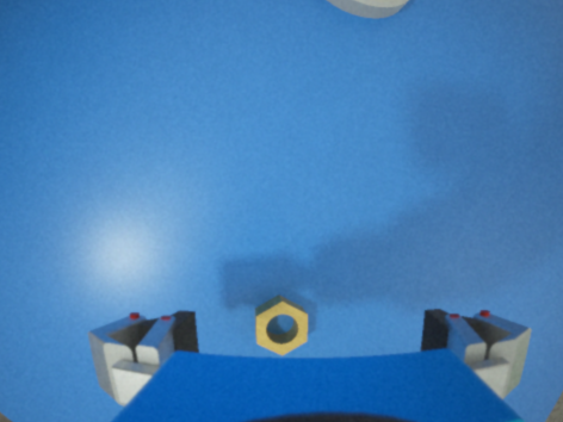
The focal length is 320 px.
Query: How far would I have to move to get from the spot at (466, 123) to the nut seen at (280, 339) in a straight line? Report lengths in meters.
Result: 0.223 metres.
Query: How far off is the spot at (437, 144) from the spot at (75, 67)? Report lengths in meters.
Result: 0.280 metres.
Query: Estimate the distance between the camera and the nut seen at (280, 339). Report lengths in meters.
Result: 0.195 metres.
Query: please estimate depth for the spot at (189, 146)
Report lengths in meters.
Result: 0.196 metres.
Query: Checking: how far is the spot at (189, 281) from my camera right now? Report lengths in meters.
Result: 0.196 metres.
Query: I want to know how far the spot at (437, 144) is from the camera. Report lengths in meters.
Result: 0.221 metres.
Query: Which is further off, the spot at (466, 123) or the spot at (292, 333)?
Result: The spot at (466, 123).
